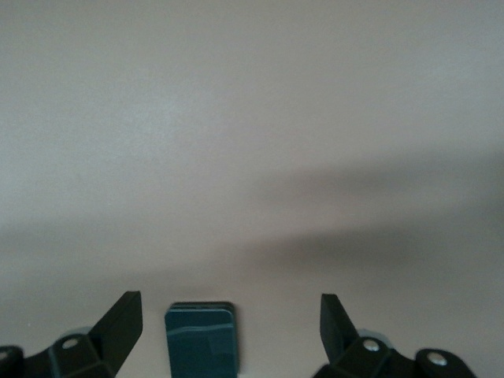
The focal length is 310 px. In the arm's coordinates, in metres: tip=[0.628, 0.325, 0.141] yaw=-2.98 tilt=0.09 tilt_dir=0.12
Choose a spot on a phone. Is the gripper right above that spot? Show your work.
Phone: pixel (200, 340)
Spot straight below the gripper: (254, 232)
Error right in the image: about -0.056 m
Error up in the image: about -0.112 m
Image right, in the arm's axes = (cos(yaw), sin(yaw)) = (cos(-2.98), sin(-2.98)) = (-0.987, -0.161)
Image up, in the arm's axes = (-sin(yaw), cos(yaw)) = (0.161, -0.987)
Move = error right * image right + error up * image up = -0.056 * (-0.987, -0.161) + (-0.112) * (0.161, -0.987) = (0.037, 0.120) m
New position = tip + move = (0.628, 0.325) + (0.037, 0.120) = (0.665, 0.445) m
Distance to move = sqrt(0.037^2 + 0.120^2) = 0.126 m
Lined up (within 0.02 m)? 0.126 >= 0.02, so no
